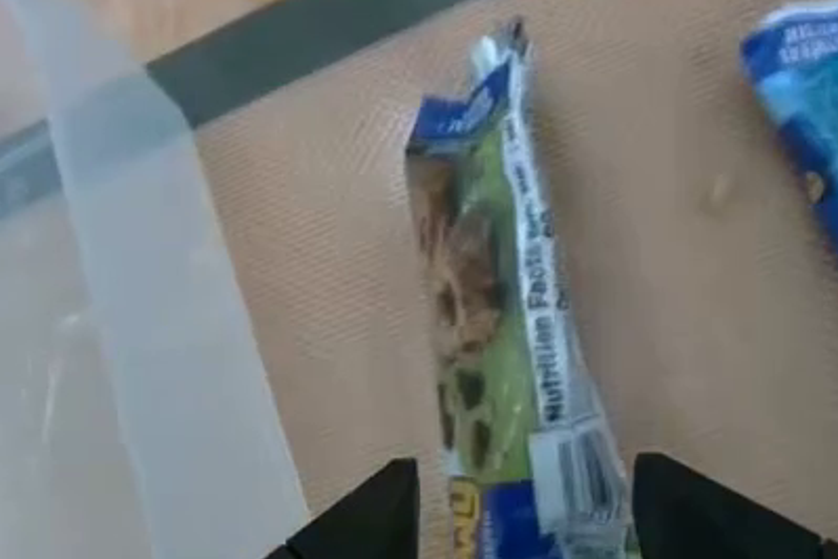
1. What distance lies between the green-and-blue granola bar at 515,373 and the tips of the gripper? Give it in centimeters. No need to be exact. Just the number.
2
